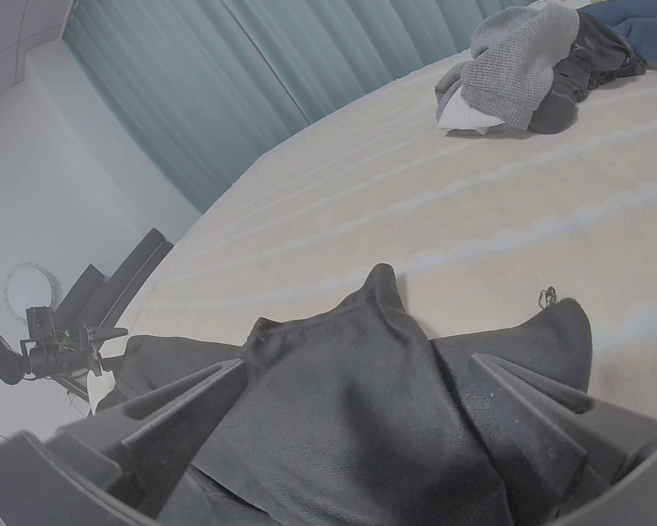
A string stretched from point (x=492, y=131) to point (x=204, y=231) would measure 77.7 centimeters.
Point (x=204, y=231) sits 72.6 centimeters from the camera.
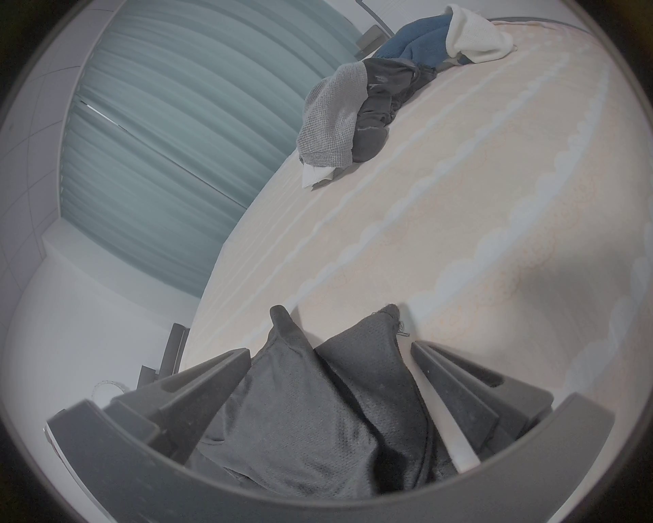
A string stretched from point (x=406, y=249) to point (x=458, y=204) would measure 4.8 centimeters.
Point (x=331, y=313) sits 13.9 centimeters from the camera.
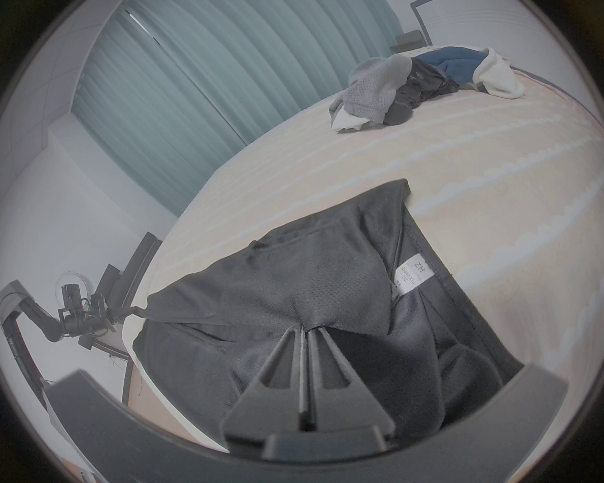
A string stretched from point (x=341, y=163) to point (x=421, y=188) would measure 13.1 centimeters.
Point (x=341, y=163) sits 23.2 centimeters from the camera.
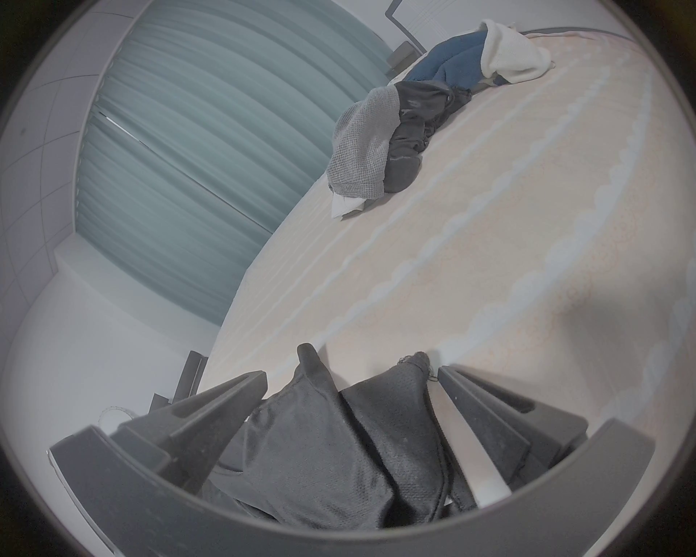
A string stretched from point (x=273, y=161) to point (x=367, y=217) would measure 133.8 centimeters.
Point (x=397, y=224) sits 19.5 centimeters from the camera.
